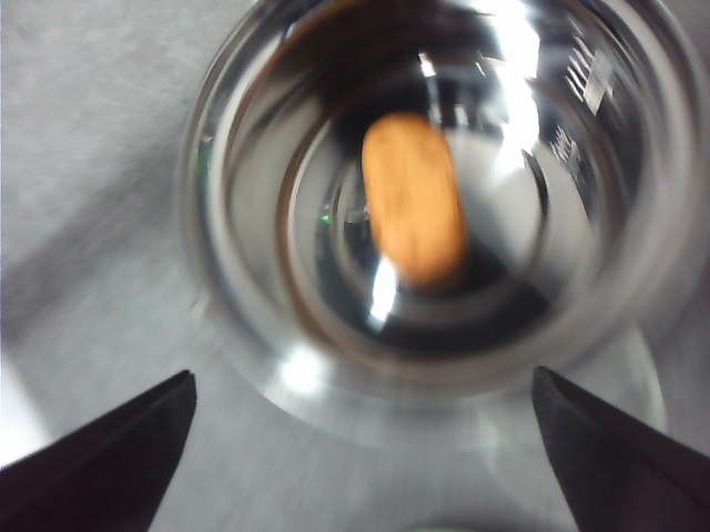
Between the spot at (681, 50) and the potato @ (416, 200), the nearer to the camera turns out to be the spot at (681, 50).
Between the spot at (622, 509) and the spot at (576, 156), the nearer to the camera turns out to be the spot at (622, 509).
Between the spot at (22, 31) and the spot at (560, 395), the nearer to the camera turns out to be the spot at (560, 395).
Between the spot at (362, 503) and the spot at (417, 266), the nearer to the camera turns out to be the spot at (417, 266).
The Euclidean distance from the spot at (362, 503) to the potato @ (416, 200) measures 19.5 cm.
